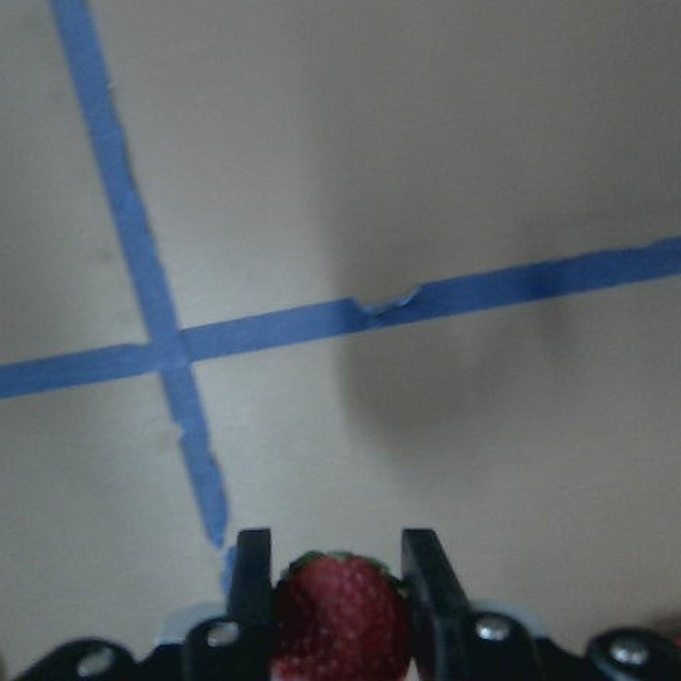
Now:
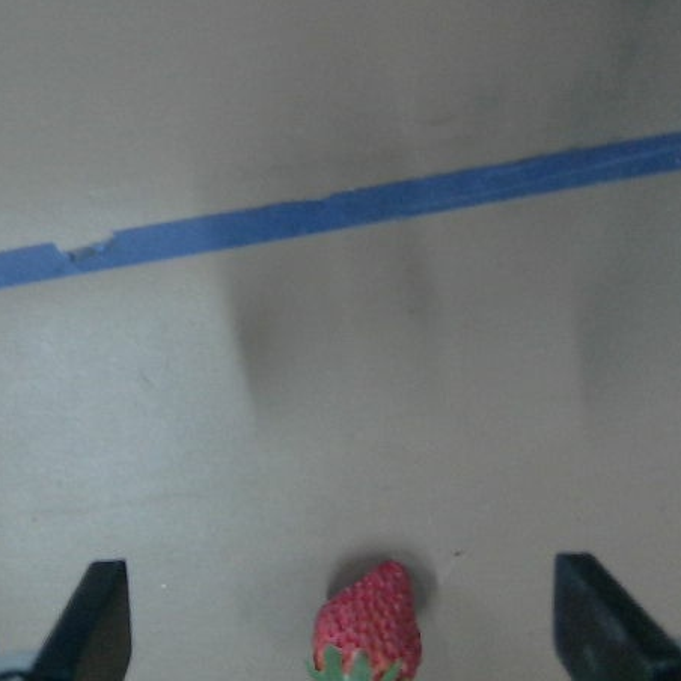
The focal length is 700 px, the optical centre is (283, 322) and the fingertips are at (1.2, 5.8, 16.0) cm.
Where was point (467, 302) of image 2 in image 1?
out of view
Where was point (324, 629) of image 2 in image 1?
out of view
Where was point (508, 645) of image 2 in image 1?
out of view
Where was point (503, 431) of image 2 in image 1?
out of view
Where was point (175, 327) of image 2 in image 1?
[482, 379]
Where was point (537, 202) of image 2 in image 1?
out of view
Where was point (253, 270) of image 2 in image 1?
[568, 320]
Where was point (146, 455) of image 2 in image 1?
[445, 506]
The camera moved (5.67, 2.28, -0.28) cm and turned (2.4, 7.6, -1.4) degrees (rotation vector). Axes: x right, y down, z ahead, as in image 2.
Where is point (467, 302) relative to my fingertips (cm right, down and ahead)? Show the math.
Match in image 1: out of view, so can't triangulate
Depth ≈ 19.2 cm
Right of the camera = (x − centre x) × depth ÷ focal length = (467 − 283) × 19.2 ÷ 700 = 5.0 cm
Down from the camera = (y − centre y) × depth ÷ focal length = (302 − 322) × 19.2 ÷ 700 = -0.5 cm
From the fingertips = (right, down, depth) − fingertips = (5.0, -0.5, 19.2) − (1.2, 5.8, 16.0) = (3.8, -6.3, 3.2) cm
Between the fingers? no
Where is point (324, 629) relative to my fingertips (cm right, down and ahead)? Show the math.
Match in image 1: out of view, so can't triangulate
Depth ≈ 19.6 cm
Right of the camera = (x − centre x) × depth ÷ focal length = (324 − 283) × 19.6 ÷ 700 = 1.1 cm
Down from the camera = (y − centre y) × depth ÷ focal length = (629 − 322) × 19.6 ÷ 700 = 8.6 cm
From the fingertips = (right, down, depth) − fingertips = (1.1, 8.6, 19.6) − (1.2, 5.8, 16.0) = (-0.1, 2.8, 3.6) cm
Between the fingers? no
